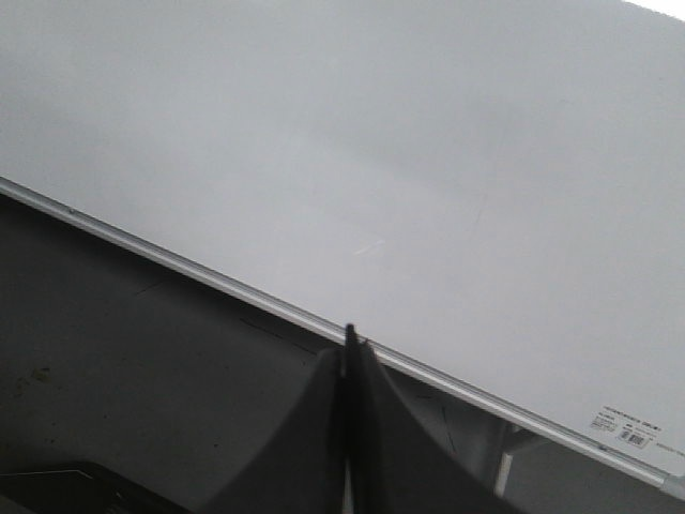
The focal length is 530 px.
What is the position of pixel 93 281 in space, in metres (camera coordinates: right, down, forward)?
(-0.559, 0.083, 1.208)

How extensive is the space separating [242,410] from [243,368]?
0.09 m

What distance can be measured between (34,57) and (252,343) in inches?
32.02

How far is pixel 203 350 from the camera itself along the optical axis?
115.3 centimetres

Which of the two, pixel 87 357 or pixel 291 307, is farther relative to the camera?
pixel 87 357

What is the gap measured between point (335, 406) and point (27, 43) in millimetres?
484

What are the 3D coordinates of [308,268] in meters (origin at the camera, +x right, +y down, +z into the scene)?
(-0.027, 0.020, 0.458)

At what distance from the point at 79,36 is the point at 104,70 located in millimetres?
30

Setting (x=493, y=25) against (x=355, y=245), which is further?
(x=355, y=245)

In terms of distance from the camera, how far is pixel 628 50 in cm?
31.5

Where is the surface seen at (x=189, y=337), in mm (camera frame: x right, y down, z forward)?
(-329, 205, 1165)

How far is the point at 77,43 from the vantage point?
0.43m

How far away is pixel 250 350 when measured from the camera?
1160 mm

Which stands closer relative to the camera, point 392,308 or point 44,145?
point 392,308

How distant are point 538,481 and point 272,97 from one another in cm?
93.1

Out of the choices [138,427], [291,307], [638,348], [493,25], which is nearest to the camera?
[493,25]

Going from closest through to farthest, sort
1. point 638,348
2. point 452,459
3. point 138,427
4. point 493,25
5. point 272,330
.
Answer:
1. point 452,459
2. point 493,25
3. point 638,348
4. point 138,427
5. point 272,330

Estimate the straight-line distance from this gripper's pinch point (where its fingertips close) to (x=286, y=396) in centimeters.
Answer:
105.2

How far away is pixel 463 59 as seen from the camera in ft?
1.13

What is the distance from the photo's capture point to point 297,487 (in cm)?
6.5

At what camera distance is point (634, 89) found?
0.32 m

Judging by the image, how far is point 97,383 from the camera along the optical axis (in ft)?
3.63

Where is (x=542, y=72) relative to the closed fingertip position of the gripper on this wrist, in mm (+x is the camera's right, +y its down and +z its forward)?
(125, -140, 218)

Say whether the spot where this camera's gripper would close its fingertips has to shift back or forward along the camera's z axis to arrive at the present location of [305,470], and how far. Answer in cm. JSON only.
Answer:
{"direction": "back", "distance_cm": 4.7}

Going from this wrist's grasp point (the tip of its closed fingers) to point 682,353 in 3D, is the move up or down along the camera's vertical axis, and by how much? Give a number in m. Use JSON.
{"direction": "down", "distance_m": 0.048}

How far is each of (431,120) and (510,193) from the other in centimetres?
7.6

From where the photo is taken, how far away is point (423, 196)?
1.300ft
